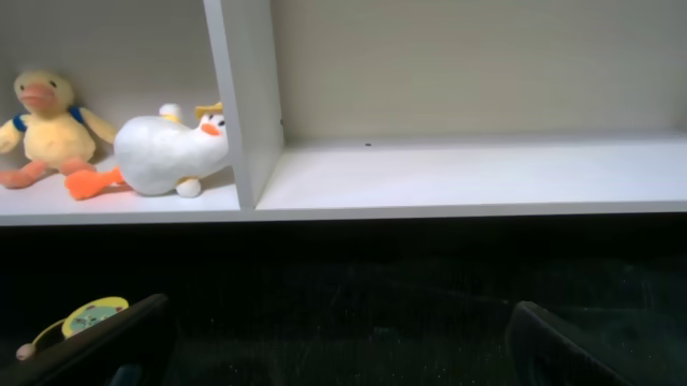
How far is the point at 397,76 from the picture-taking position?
459mm

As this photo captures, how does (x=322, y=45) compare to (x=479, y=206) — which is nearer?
(x=479, y=206)

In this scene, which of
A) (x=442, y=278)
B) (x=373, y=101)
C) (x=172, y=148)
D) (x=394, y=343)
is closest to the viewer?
(x=394, y=343)

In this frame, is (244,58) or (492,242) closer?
(244,58)

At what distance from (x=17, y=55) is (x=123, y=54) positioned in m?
0.128

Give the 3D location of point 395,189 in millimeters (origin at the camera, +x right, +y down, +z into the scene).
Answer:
(53, -7, 345)

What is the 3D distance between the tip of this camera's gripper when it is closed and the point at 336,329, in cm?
23.1

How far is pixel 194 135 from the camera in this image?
33.8 cm

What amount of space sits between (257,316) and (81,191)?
0.214 m

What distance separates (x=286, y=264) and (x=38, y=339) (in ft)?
0.749

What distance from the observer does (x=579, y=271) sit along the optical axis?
0.360 metres

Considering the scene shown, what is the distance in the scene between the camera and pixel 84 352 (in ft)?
0.220

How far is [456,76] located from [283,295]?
347mm

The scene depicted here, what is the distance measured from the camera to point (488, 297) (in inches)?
13.25

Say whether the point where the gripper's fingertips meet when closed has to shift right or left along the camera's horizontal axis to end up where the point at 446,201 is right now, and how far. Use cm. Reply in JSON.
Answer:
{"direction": "right", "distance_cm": 9.5}

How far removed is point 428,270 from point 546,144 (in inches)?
9.06

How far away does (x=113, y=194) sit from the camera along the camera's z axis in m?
0.354

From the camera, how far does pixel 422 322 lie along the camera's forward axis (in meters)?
0.316

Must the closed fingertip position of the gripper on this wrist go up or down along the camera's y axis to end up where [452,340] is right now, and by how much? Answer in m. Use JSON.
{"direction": "down", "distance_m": 0.092}

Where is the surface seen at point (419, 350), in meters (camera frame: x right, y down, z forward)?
(0.064, 0.127, 0.290)

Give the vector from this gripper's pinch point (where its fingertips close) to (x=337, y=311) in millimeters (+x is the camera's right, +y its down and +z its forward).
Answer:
(-4, 78, 231)

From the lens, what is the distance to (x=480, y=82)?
461 mm

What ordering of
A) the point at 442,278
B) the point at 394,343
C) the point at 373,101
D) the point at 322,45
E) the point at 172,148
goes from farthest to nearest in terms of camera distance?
the point at 373,101 → the point at 322,45 → the point at 442,278 → the point at 172,148 → the point at 394,343

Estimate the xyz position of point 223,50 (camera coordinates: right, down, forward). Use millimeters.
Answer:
(-90, -111, 267)

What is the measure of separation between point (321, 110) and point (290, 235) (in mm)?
174

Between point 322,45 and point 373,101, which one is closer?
point 322,45

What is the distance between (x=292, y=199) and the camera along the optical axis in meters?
0.334
